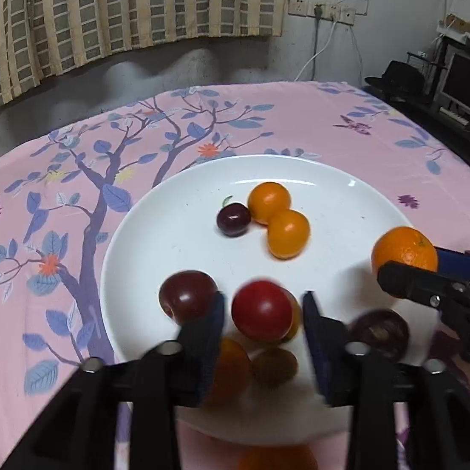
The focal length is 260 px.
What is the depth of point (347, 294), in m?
0.197
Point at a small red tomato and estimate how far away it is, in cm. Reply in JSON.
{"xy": [262, 310], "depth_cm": 11.8}
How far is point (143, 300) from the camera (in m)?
0.176
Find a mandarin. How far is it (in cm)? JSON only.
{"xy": [404, 253], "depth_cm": 13.5}
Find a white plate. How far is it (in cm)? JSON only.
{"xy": [351, 206], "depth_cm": 25.5}
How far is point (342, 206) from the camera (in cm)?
25.8
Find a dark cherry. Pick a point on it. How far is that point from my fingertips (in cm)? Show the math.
Where the fingertips would meet: at (262, 303), depth ≈ 13.1 cm
Dark cherry: at (233, 220), depth ≈ 21.6 cm
Ahead = object depth - fingertip depth = 21.6 - 13.1 = 8.5 cm
Right of the fingertips ≈ -2.4 cm
Down from the fingertips ≈ -4.7 cm
Straight-line distance = √(ahead² + right² + down²) = √(8.5² + (-2.4)² + (-4.7)²) = 10.0 cm
